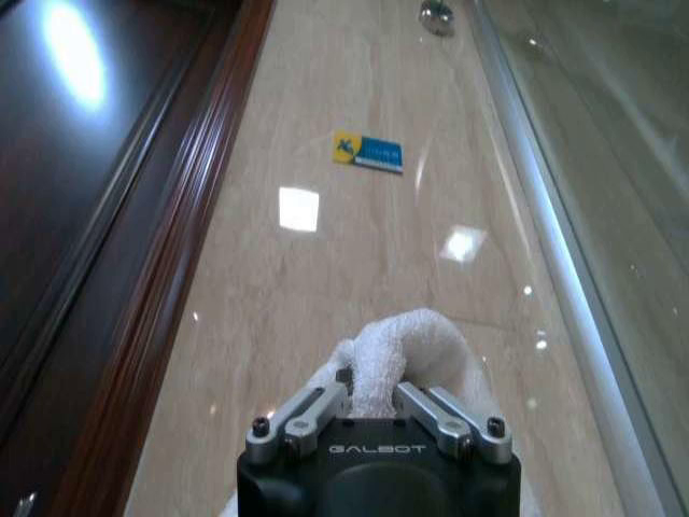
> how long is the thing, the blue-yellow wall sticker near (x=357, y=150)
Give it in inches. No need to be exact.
It's about 5 in long.
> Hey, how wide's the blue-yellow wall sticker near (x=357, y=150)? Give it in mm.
Looks like 49 mm.
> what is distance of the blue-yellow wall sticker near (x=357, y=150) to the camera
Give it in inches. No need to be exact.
I'd say 24 in.
